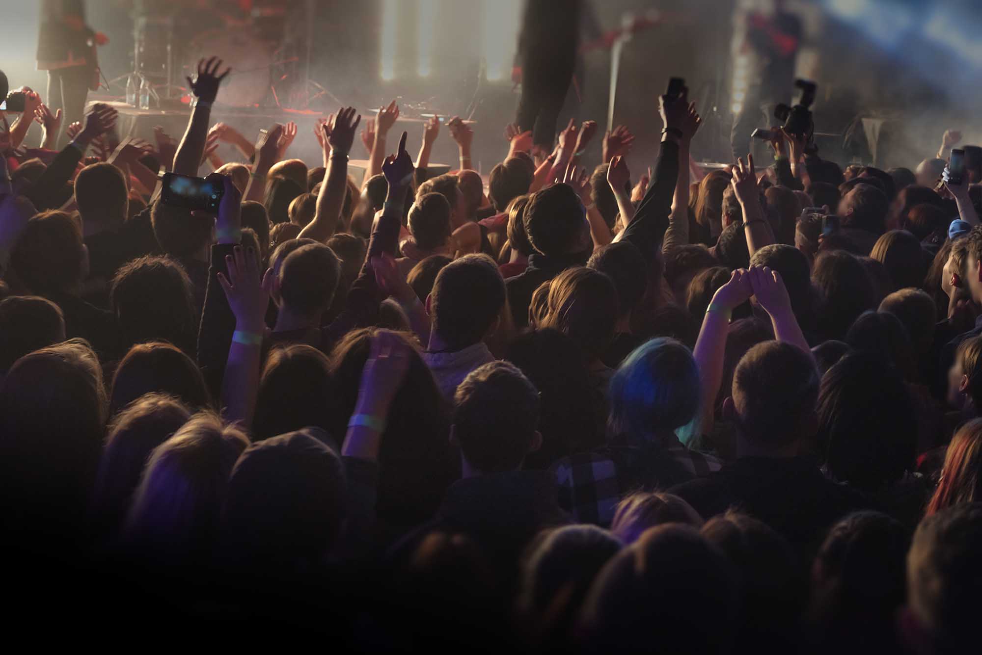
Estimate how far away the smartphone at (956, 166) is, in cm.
640.0
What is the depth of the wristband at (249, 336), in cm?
350.0
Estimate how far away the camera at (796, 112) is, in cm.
730.0
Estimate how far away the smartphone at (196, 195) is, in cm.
380.0
